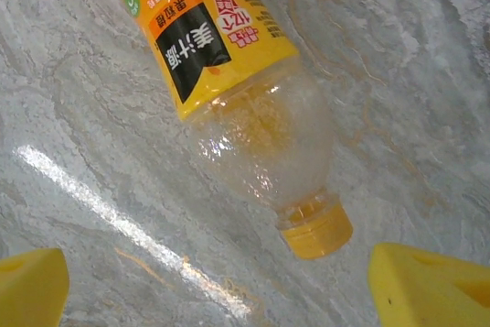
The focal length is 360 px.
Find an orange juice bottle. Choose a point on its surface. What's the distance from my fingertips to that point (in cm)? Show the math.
Where the fingertips would meet: at (218, 263), depth ≈ 9.3 cm
Orange juice bottle: at (256, 113), depth ≈ 14.4 cm
Forward = object depth - fingertip depth = 14.4 - 9.3 = 5.1 cm
Right of the fingertips ≈ 1.6 cm
Down from the fingertips ≈ -4.1 cm
Distance = √(forward² + right² + down²) = √(5.1² + 1.6² + (-4.1)²) = 6.7 cm
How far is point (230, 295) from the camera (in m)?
0.20
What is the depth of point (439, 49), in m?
0.19
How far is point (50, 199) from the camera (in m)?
0.21
